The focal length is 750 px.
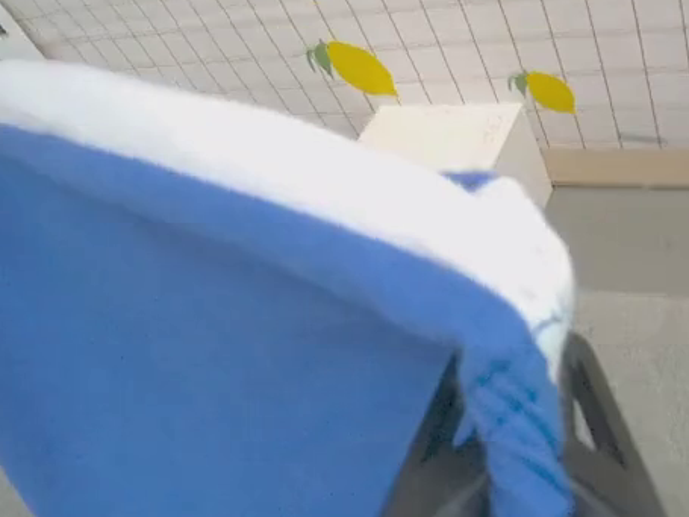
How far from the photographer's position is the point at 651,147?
0.86 meters

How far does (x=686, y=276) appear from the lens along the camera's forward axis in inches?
30.99

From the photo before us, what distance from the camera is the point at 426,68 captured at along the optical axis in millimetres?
946

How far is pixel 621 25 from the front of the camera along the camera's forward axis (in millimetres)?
757

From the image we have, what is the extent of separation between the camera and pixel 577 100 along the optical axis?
862 mm

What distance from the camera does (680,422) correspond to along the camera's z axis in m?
0.32

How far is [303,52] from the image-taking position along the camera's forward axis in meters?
1.03

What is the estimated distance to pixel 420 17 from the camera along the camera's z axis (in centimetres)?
88.8

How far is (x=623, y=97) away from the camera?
0.83 m
